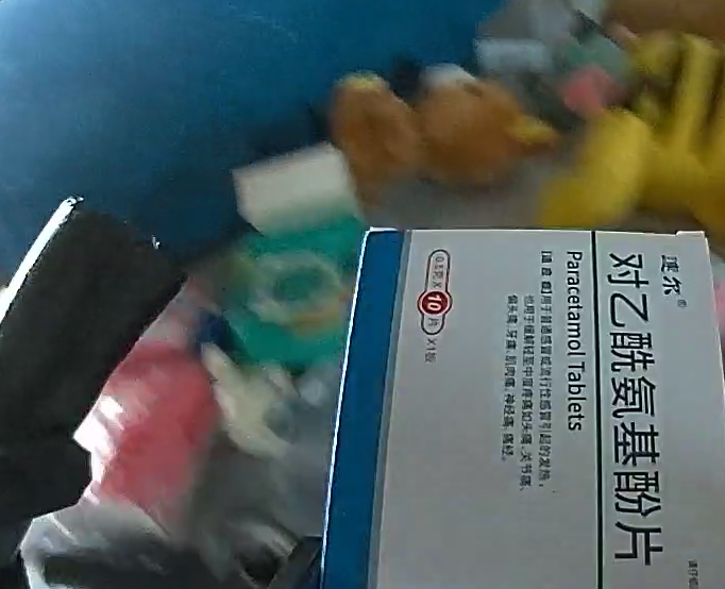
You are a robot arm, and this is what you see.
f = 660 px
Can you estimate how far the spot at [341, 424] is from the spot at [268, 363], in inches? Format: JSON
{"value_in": 11.6}
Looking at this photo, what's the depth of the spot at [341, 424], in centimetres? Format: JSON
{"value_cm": 11.5}
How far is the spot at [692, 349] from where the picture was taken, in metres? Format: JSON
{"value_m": 0.105}
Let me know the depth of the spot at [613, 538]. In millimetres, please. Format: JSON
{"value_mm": 92}
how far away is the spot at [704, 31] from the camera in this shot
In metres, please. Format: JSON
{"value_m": 0.538}
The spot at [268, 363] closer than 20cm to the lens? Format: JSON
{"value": false}
